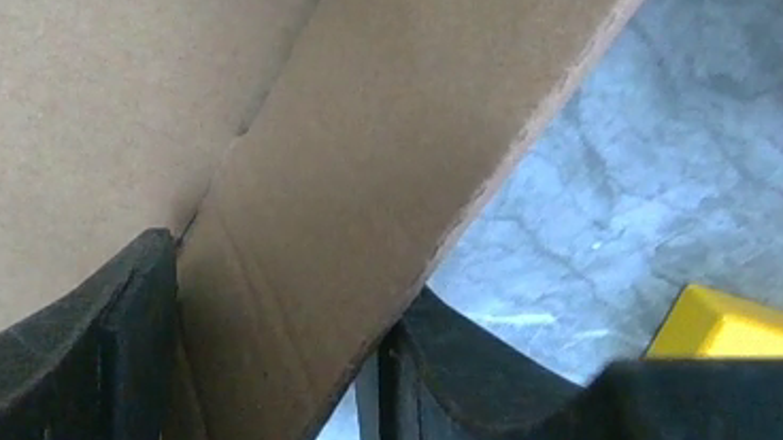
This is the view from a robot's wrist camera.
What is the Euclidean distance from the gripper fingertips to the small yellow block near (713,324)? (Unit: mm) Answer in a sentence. The small yellow block near (713,324) is located 97 mm from the end effector's fingertips.
